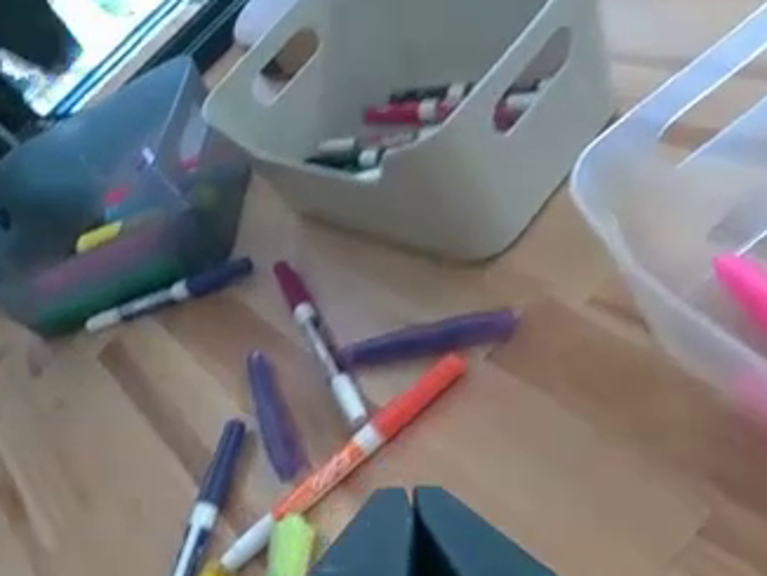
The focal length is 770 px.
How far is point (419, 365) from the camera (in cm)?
35.2
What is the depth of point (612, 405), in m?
0.289
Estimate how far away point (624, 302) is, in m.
0.313
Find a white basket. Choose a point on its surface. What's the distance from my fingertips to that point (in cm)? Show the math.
Where the fingertips would meet: pixel (416, 517), depth: about 10.9 cm
White basket: pixel (415, 22), depth: about 45.4 cm
Ahead = object depth - fingertip depth = 45.4 - 10.9 = 34.5 cm
Right of the fingertips: about 3.3 cm
Down from the fingertips: about -23.6 cm
Total distance = sqrt(ahead^2 + right^2 + down^2) = sqrt(34.5^2 + 3.3^2 + (-23.6)^2) = 41.9 cm
